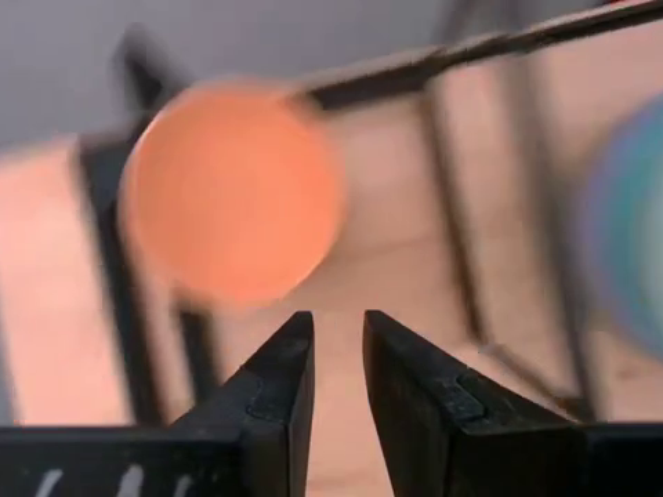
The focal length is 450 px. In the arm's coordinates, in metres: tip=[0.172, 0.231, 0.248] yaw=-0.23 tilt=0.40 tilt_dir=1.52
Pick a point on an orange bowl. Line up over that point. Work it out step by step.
Orange bowl: at (232, 192)
Going straight down, the gripper lands at: (342, 289)
Offset right in the picture: about -0.076 m
Offset up in the picture: about 0.070 m
Picture right, in the arm's axes = (cos(yaw), sin(yaw)) = (cos(-0.23), sin(-0.23)) = (0.974, -0.228)
Picture up, in the arm's axes = (-sin(yaw), cos(yaw)) = (0.228, 0.974)
Move = offset right * picture right + offset up * picture up = -0.076 * (0.974, -0.228) + 0.070 * (0.228, 0.974) = (-0.058, 0.086) m
New position = tip + move = (0.172, 0.231) + (-0.058, 0.086) = (0.114, 0.317) m
Distance to move = sqrt((-0.058)^2 + 0.086^2) = 0.104 m
Lined up before moving (within 0.02 m)? 0.104 >= 0.02, so no
